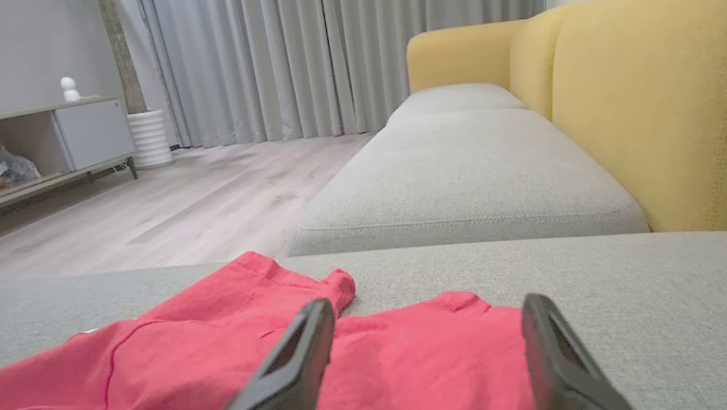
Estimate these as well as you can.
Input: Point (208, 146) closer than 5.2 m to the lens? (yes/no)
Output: yes
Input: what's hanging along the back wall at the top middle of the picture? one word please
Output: curtains
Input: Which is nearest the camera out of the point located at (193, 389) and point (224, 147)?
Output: point located at (193, 389)
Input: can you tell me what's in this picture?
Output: a gripper is reaching toward a red piece of fabric lying on a grey and yellow sofa, with a low cabinet, a planter and grey curtains in the background.
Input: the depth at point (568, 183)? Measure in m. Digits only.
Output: 0.71
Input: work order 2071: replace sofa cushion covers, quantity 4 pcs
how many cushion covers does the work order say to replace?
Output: 4 pcs
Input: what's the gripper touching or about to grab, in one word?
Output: fabric
